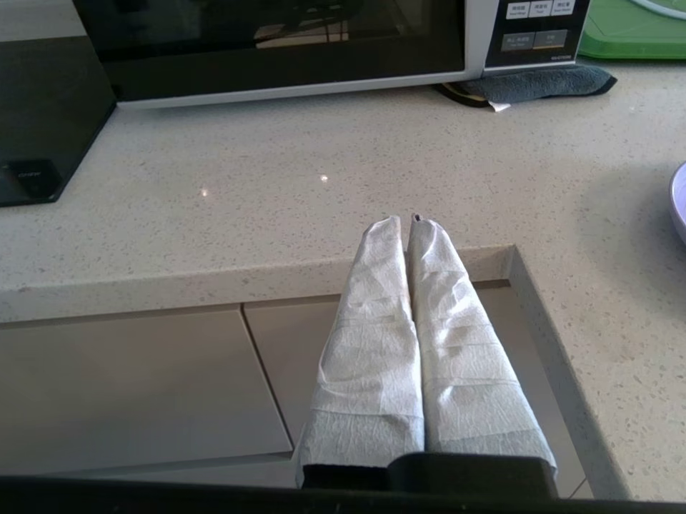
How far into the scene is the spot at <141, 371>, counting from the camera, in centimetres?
Close to 45.1cm.
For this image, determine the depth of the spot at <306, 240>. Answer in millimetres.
Maybe 365mm.
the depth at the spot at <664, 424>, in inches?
It's about 9.4in away.
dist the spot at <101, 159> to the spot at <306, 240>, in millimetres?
257mm
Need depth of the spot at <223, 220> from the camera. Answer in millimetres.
About 389mm.
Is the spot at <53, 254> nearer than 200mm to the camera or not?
no
